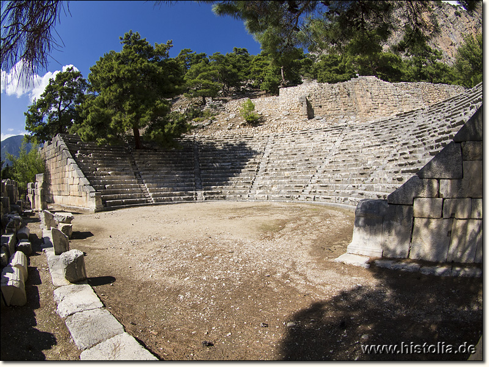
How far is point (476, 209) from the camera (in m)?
3.723
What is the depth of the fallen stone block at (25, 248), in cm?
509.8
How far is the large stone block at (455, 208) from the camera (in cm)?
381.6
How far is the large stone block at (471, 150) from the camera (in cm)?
366.6
